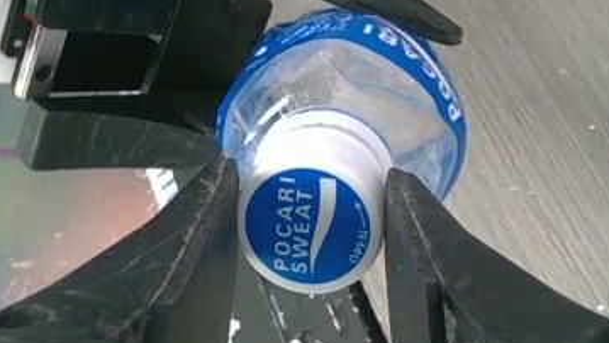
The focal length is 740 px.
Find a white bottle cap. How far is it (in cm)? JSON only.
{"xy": [309, 209], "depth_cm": 13.4}
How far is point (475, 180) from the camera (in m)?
0.430
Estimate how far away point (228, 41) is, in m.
0.277
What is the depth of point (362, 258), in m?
0.136
